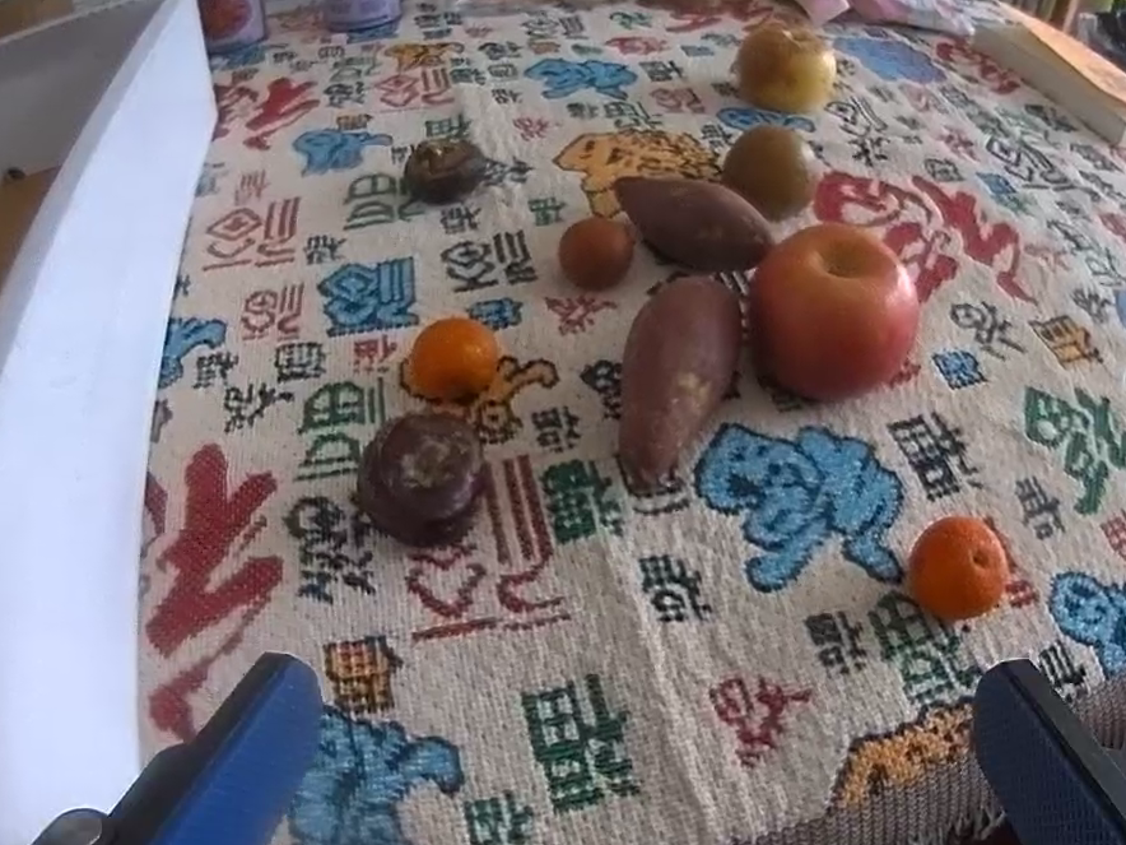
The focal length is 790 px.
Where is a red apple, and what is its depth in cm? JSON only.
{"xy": [832, 298], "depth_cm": 27.2}
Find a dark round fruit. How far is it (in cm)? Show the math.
Pixel: (422, 465)
Endpoints: (408, 543), (430, 413)
Apparent span = sqrt((430 - 408)^2 + (543 - 413)^2) = 132 px
Real span ≈ 4.2 cm
Depth = focal length * real span / apparent span = 790 * 4.2 / 132 = 25.1 cm
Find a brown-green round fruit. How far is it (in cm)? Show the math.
Pixel: (768, 167)
Endpoints: (737, 139), (810, 199)
Apparent span = sqrt((810 - 737)^2 + (199 - 139)^2) = 94 px
Real span ≈ 4.7 cm
Depth = focal length * real span / apparent span = 790 * 4.7 / 94 = 39.5 cm
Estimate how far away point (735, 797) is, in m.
0.200
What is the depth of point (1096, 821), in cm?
7.1
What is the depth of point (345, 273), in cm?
34.0
